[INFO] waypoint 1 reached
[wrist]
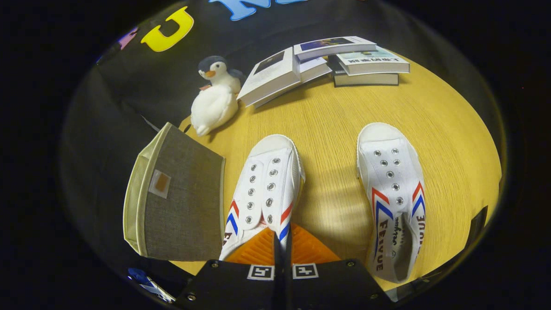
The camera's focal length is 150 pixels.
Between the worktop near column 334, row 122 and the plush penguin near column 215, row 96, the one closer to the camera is the worktop.
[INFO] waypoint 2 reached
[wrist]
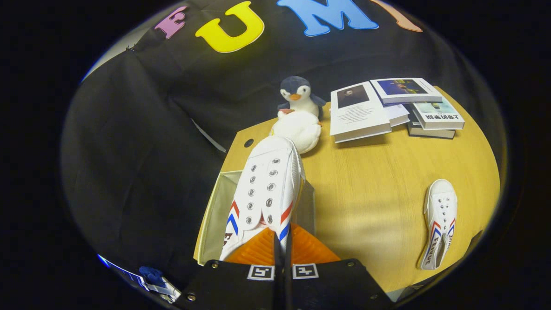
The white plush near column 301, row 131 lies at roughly 43.9 centimetres from the camera.
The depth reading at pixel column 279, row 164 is 16.4 centimetres.
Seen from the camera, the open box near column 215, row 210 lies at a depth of 32.1 centimetres.
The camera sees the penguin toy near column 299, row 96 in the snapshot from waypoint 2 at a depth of 46.6 centimetres.
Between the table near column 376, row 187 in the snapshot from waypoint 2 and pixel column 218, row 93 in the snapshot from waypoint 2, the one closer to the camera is the table near column 376, row 187 in the snapshot from waypoint 2.
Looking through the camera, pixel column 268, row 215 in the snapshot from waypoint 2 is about 13.0 centimetres away.
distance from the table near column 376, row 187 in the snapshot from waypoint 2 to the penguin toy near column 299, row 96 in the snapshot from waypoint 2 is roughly 38.6 centimetres
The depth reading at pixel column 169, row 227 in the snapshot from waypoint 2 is 59.4 centimetres.
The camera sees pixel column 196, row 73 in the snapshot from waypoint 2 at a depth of 64.0 centimetres.
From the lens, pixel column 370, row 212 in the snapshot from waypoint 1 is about 16.3 centimetres away.
